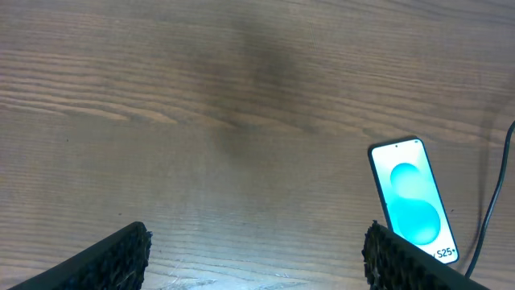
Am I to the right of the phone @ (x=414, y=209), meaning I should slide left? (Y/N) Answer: N
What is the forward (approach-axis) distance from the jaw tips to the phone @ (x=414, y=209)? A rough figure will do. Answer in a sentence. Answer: The approach depth from the fingertips to the phone @ (x=414, y=209) is about 0.18 m.
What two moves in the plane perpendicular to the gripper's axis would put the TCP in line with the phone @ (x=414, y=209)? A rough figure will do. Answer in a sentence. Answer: Aligning the claw with the phone @ (x=414, y=209) in the end effector's frame takes 0.19 m to the right and 0.14 m down.
